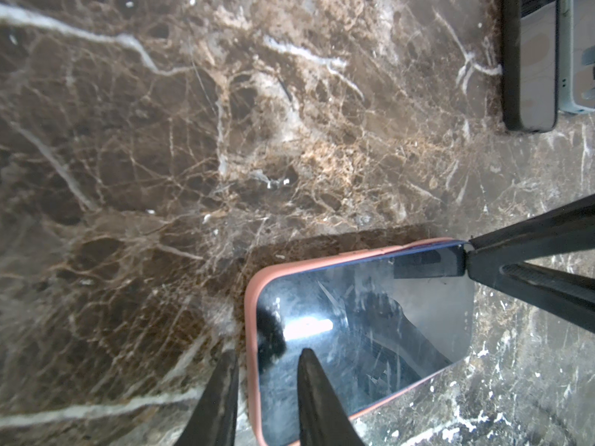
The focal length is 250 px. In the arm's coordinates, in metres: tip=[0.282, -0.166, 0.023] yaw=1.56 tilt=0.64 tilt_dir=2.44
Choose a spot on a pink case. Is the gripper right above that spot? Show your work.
Pink case: pixel (250, 309)
Where the gripper would land: (259, 361)
Error right in the image ≈ -0.003 m
Error up in the image ≈ 0.020 m
Image right, in the arm's axes = (cos(yaw), sin(yaw)) = (cos(1.56), sin(1.56)) = (0.011, 1.000)
Image up, in the arm's axes = (-sin(yaw), cos(yaw)) = (-1.000, 0.011)
Move = error right × image right + error up × image up = -0.003 × (0.011, 1.000) + 0.020 × (-1.000, 0.011) = (-0.020, -0.003) m
Goal = tip + move = (0.282, -0.166) + (-0.020, -0.003) = (0.262, -0.169) m
Distance to move = √((-0.020)² + (-0.003)²) = 0.02022 m
Lined up (within 0.02 m)? 0.02022 ≥ 0.02, so no
